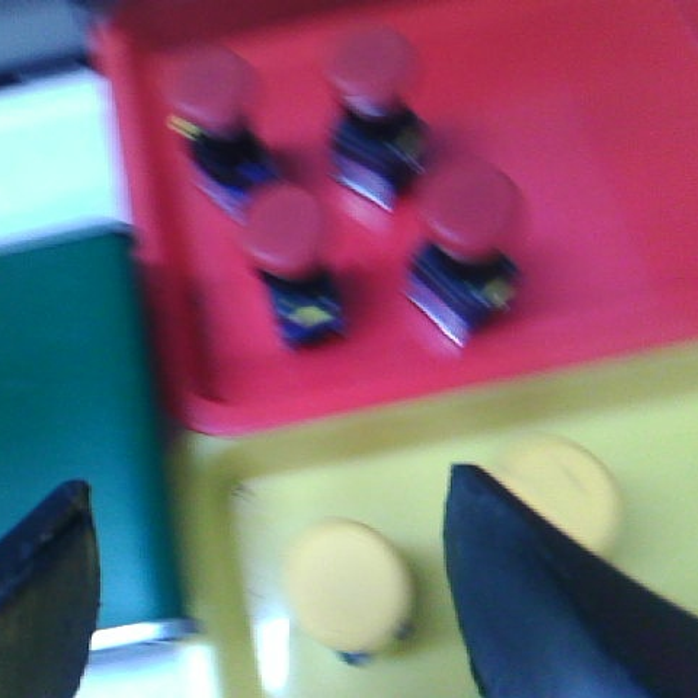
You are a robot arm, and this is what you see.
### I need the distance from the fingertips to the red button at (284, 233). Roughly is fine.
7 inches

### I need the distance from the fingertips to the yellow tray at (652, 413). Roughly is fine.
10 inches

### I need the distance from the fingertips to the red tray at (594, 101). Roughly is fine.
13 inches

